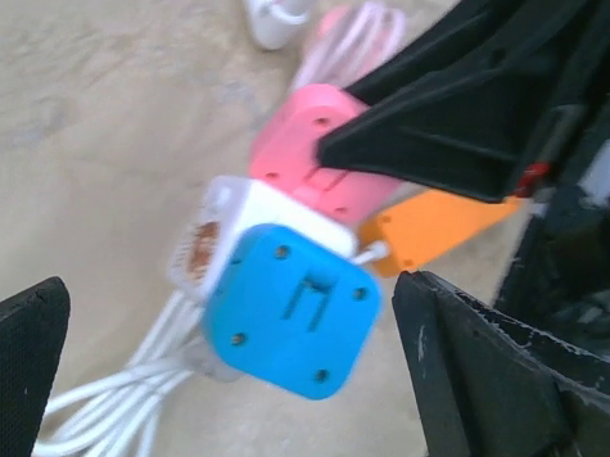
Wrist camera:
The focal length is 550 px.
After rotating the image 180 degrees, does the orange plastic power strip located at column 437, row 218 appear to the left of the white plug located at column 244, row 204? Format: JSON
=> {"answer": "yes"}
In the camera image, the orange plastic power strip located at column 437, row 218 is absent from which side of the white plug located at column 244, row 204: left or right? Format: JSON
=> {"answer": "left"}
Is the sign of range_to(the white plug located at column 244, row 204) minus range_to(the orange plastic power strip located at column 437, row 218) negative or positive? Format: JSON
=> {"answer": "negative"}
